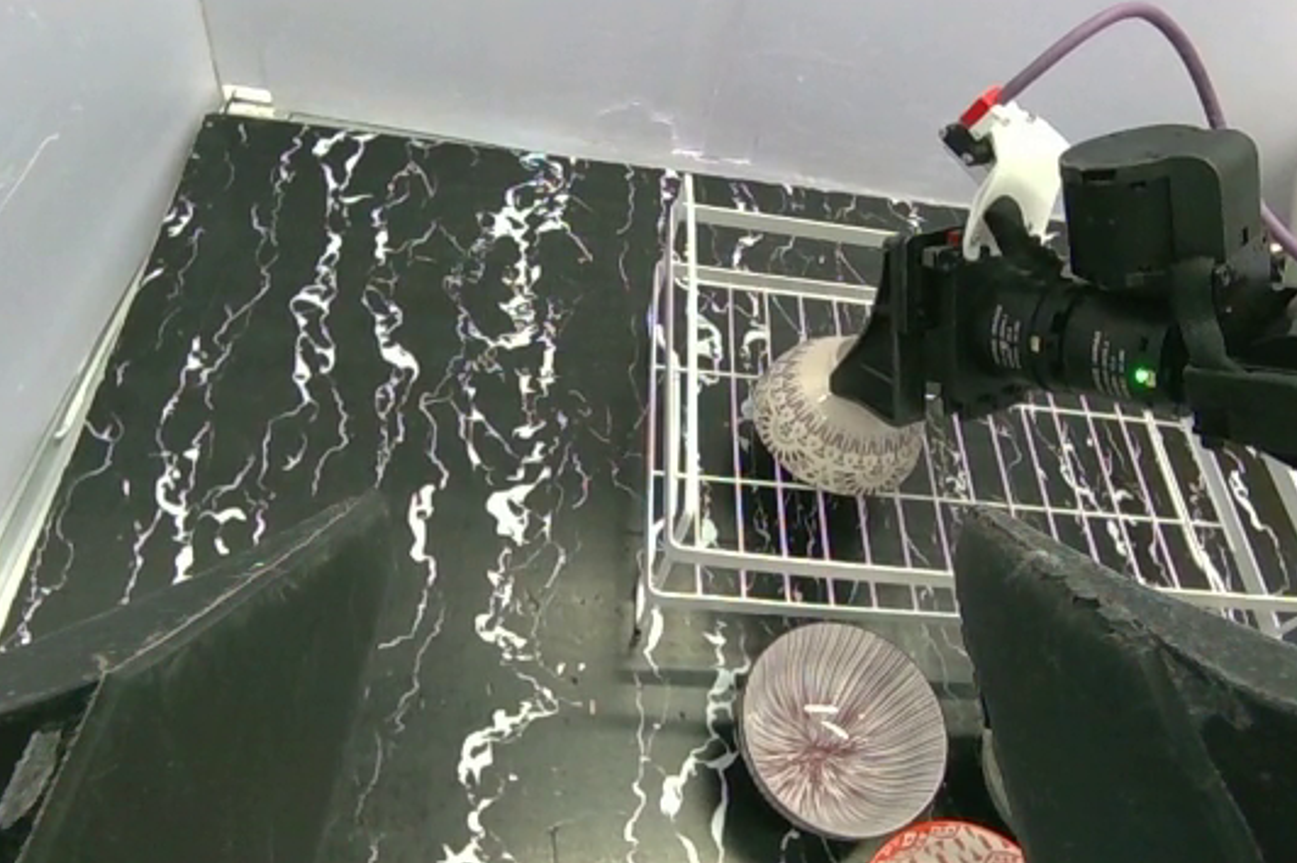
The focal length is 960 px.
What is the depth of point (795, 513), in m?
0.634
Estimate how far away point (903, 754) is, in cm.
51.2
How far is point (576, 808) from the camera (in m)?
0.495
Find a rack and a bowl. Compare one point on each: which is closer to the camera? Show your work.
Rack: pixel (1227, 532), depth ≈ 69.2 cm
Bowl: pixel (842, 744), depth ≈ 53.0 cm
Depths: 53.0 < 69.2
Closer to the camera: bowl
